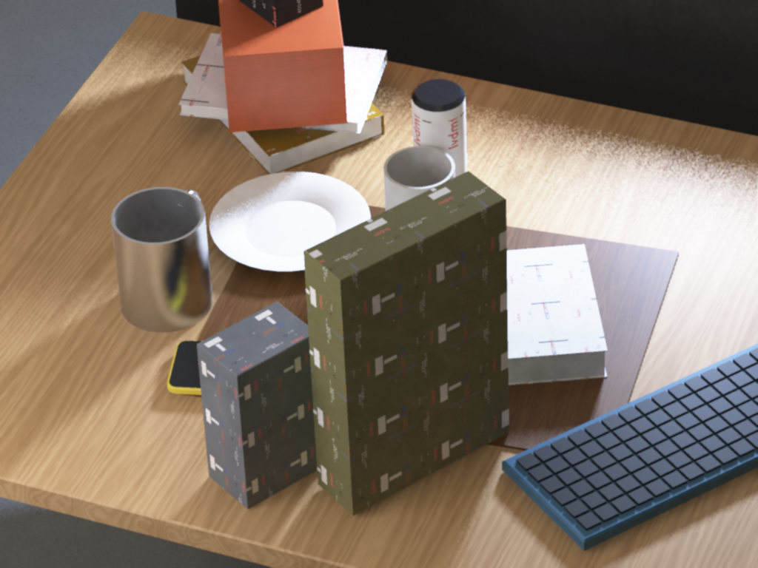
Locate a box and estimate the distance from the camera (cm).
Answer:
(408, 341), 282.4 cm

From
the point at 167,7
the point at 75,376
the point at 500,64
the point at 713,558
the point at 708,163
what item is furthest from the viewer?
the point at 167,7

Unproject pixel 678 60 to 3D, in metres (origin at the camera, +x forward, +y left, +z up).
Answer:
(3.439, -0.320, 0.239)

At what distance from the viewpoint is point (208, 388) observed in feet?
9.42

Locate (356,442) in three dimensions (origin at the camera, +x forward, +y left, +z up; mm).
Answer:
(2851, 20, -141)

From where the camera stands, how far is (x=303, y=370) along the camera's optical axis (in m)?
2.87

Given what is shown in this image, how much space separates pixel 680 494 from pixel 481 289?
262 millimetres

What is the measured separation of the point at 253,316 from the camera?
9.442 feet

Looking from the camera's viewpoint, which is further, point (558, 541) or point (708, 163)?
point (708, 163)

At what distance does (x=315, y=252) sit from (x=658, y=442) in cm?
40.0

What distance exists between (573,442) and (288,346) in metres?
0.29

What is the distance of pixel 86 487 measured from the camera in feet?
9.67

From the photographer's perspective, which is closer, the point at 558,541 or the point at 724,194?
the point at 558,541

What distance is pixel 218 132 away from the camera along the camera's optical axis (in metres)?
3.37

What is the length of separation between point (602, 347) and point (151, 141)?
59.9cm

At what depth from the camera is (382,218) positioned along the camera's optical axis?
2.79 m

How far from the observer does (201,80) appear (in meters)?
3.37

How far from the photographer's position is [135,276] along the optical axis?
10.105 feet
